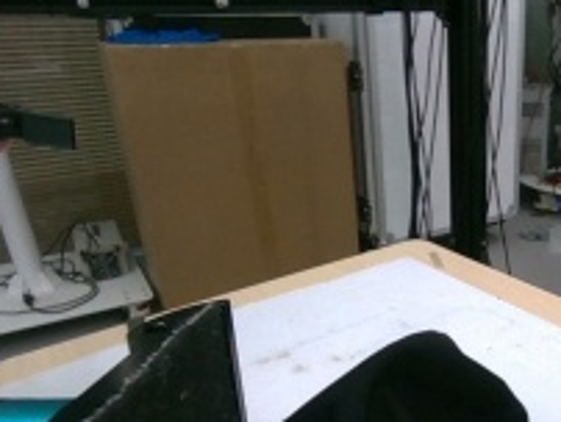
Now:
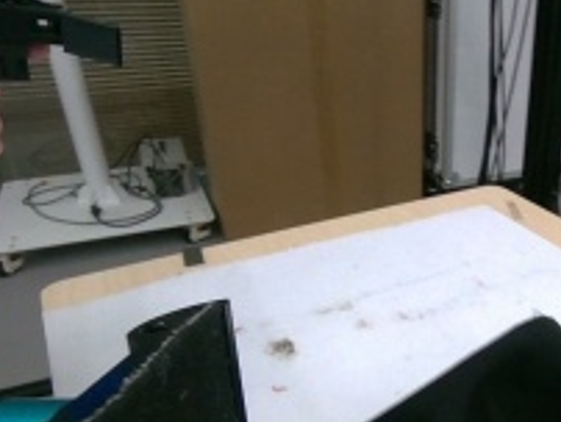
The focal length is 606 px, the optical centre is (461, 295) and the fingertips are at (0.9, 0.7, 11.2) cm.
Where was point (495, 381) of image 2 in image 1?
[390, 377]
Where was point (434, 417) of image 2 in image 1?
[340, 404]
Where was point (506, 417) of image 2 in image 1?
[406, 409]
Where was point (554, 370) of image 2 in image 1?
[440, 368]
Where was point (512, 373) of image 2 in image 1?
[404, 371]
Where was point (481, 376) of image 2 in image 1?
[377, 372]
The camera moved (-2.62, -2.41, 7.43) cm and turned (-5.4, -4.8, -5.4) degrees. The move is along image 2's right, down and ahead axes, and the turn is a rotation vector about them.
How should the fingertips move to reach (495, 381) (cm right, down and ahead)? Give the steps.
Match in image 1: (390, 377)
Lens distortion: small
With the camera's turn undone = (390, 377) rotated by (5.4, 4.8, 5.4) degrees = (437, 315)
Shift in y = 315 − 381 = -66 px
Pixels from centre = 315 − 295 = 20 px
Depth = (focal length × move down − pixels from centre × move ahead) / shift = (606 × (-2.41) − 20 × 7.43) / (-66) = (-1460.46 − 148.6) / (-66) = -1609.06 / (-66) = 24.4 cm
Right of the camera = (x − centre x) × depth / focal length = (495 − 461) × 24.4 / 606 = 1.4 cm
Down from the camera = (y − centre y) × depth / focal length = (381 − 295) × 24.4 / 606 = 3.5 cm
Offset = (right, down, depth) − fingertips = (1.4, 3.5, 24.4) − (0.9, 0.7, 11.2) = (0.5, 2.8, 13.2) cm
Would the fingertips close on that exact spot? no
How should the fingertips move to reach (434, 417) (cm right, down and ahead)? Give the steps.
Match in image 1: (340, 404)
Lens distortion: small
With the camera's turn undone = (340, 404) rotated by (5.4, 4.8, 5.4) degrees = (386, 336)
Shift in y = 336 − 417 = -81 px
Pixels from centre = 336 − 295 = 41 px
Depth = (focal length × move down − pixels from centre × move ahead) / shift = (606 × (-2.41) − 41 × 7.43) / (-81) = (-1460.46 − 304.63) / (-81) = -1765.09 / (-81) = 21.8 cm
Right of the camera = (x − centre x) × depth / focal length = (434 − 461) × 21.8 / 606 = -1.0 cm
Down from the camera = (y − centre y) × depth / focal length = (417 − 295) × 21.8 / 606 = 4.4 cm
Offset = (right, down, depth) − fingertips = (-1.0, 4.4, 21.8) − (0.9, 0.7, 11.2) = (-1.9, 3.7, 10.6) cm
Would the fingertips close on that exact spot? no
